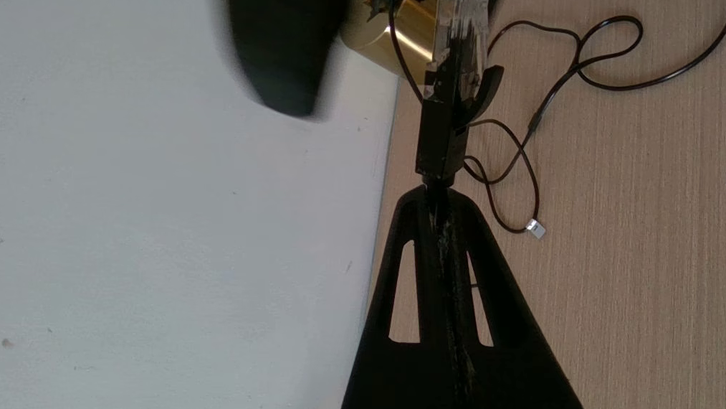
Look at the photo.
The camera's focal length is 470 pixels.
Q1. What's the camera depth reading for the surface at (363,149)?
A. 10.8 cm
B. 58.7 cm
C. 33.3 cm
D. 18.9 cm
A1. B

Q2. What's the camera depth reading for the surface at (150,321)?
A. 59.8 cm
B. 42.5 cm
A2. B

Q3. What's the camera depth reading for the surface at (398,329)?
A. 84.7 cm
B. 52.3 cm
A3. B

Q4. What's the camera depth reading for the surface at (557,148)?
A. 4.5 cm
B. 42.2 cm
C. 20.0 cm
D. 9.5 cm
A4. B

